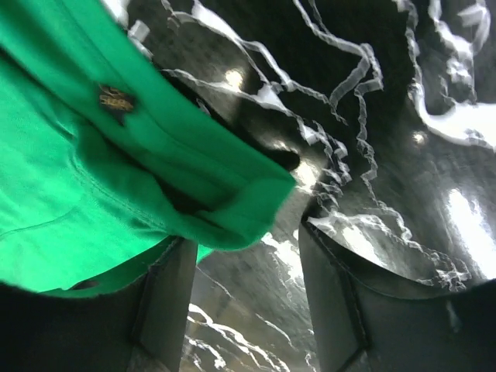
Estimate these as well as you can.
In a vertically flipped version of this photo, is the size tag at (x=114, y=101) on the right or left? Left.
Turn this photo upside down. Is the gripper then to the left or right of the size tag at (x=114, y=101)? Left.
